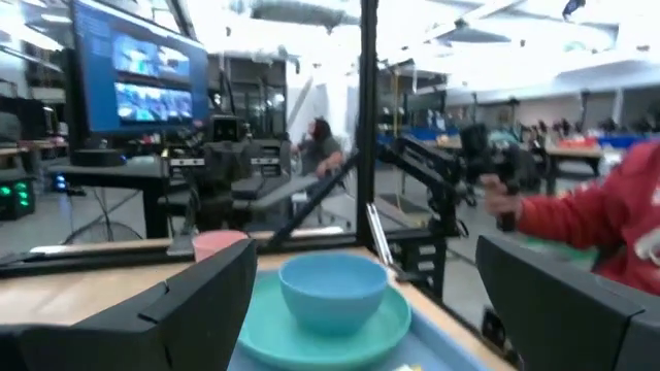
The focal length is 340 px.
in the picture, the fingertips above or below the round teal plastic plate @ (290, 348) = Above
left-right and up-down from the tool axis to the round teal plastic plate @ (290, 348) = Left 2.5 inches, down 10.5 inches
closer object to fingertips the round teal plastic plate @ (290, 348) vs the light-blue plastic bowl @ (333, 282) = The round teal plastic plate
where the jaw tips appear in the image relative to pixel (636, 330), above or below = Above
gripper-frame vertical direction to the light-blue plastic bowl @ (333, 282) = Down
